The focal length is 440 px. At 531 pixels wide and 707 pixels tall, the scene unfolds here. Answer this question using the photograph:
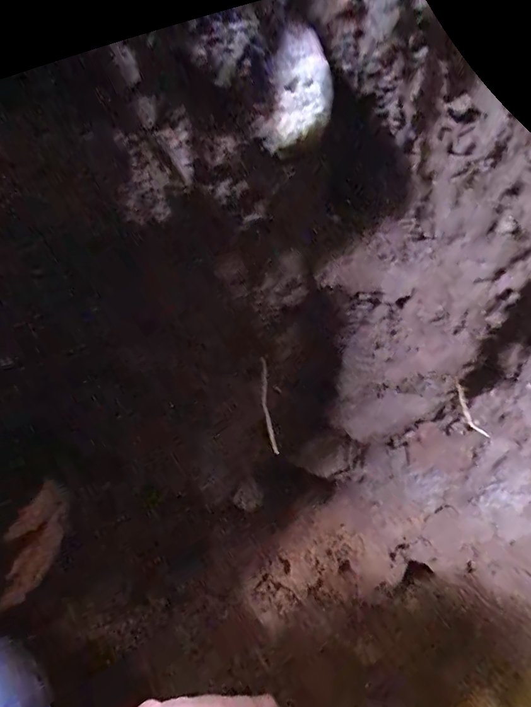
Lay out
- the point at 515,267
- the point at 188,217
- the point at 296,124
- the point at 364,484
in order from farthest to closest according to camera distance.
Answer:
the point at 364,484 → the point at 515,267 → the point at 188,217 → the point at 296,124

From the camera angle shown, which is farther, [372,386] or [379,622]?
[379,622]

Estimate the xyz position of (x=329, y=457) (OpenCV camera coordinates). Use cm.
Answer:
(6.3, 10.2, 43.1)

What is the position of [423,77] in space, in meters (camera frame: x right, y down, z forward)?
(0.082, -0.143, 0.228)

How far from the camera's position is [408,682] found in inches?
18.97

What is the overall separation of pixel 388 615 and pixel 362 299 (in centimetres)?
39.5

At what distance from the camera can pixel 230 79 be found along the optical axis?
0.192 meters

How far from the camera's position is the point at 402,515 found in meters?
0.434

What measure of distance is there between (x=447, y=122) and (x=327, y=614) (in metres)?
0.492

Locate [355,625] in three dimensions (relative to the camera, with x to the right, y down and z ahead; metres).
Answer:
(0.102, 0.307, 0.496)

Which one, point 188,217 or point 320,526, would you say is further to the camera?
point 320,526

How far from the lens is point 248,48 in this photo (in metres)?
0.193

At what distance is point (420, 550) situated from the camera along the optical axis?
0.461 metres

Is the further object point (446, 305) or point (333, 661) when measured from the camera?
point (333, 661)

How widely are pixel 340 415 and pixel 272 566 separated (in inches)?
8.37

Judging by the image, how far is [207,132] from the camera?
0.200 meters

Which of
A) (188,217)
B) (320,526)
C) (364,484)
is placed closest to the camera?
(188,217)

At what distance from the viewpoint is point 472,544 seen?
43.3cm

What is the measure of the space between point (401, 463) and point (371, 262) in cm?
21.4

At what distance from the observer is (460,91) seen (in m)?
0.241

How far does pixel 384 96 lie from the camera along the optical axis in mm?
230

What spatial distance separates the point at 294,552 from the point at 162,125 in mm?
447
